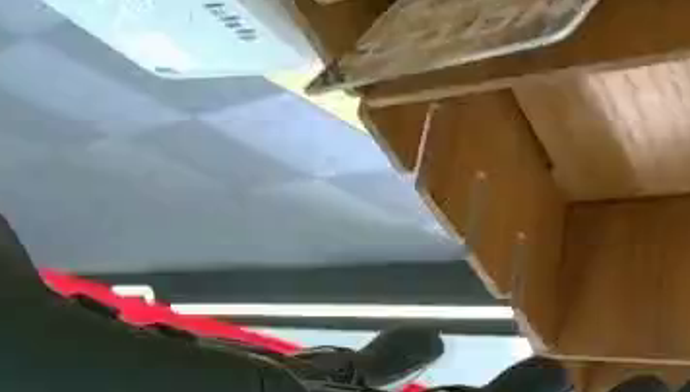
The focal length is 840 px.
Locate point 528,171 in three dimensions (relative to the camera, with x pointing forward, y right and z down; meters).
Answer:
(0.253, 0.056, -0.007)

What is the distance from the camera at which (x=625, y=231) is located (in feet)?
0.81

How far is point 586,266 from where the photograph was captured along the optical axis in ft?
0.83

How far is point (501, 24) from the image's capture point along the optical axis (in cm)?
12.6

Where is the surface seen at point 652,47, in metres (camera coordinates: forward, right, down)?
(0.149, 0.057, -0.028)

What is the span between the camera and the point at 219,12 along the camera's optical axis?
29.5 centimetres

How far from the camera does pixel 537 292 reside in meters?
0.25

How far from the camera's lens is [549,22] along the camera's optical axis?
11.5cm

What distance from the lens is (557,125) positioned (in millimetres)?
244

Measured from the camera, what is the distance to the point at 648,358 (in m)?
0.23

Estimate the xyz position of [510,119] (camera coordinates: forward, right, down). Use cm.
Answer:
(24.7, 5.0, -2.3)

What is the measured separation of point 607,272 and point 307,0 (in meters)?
0.12

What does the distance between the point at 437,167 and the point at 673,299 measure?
78 millimetres

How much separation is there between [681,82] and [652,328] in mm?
71

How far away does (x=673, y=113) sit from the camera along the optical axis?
0.22 meters
